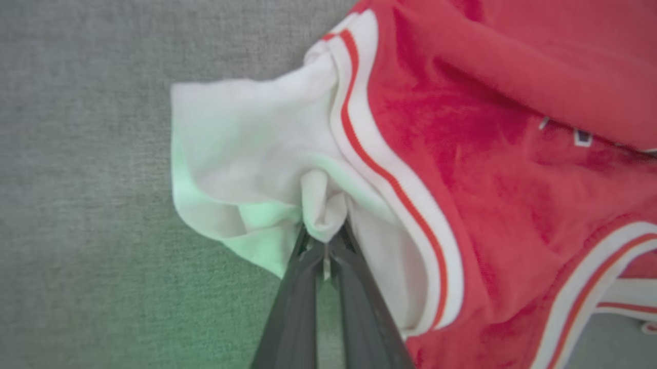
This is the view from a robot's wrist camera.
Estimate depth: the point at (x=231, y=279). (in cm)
9.2

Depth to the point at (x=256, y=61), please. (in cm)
9.3

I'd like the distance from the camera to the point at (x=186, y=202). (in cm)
8.6

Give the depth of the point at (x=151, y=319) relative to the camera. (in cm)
8.7

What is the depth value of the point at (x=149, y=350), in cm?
8.7

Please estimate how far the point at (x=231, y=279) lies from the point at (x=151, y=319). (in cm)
3.1

